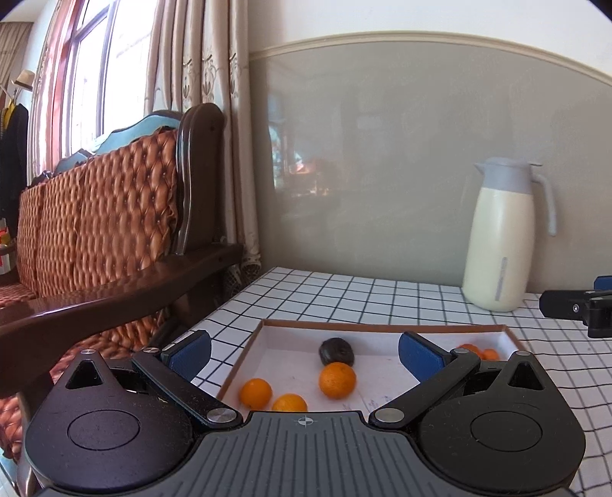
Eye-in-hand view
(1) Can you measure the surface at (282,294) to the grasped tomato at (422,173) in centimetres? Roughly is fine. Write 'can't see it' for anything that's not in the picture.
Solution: can't see it
